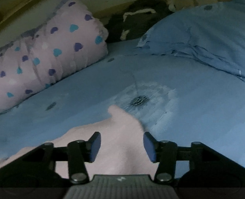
the blue pillow at x=218, y=44 range from camera (meters) ... 0.33
less depth (the spot at pixel x=222, y=148 vs the garment at x=119, y=134) ... spot at pixel x=222, y=148
the spot at pixel x=223, y=54/the spot at pixel x=54, y=26 farther from lens ... spot at pixel x=54, y=26
viewer distance to the spot at pixel x=83, y=71 (meters) ... 0.72
less depth (the spot at pixel x=117, y=193 vs the spot at pixel x=214, y=65) ... spot at pixel x=117, y=193
the spot at pixel x=142, y=71 depth (from camera) (meters) ... 0.47
